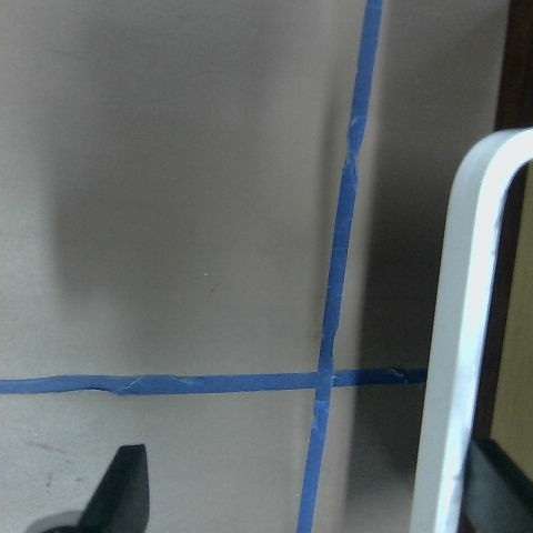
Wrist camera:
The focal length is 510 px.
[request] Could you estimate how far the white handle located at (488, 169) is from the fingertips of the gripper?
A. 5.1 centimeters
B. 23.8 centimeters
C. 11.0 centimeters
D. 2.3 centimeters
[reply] C
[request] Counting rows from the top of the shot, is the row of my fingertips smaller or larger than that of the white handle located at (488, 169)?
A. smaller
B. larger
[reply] B
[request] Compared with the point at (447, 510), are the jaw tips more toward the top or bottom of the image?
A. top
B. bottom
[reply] A
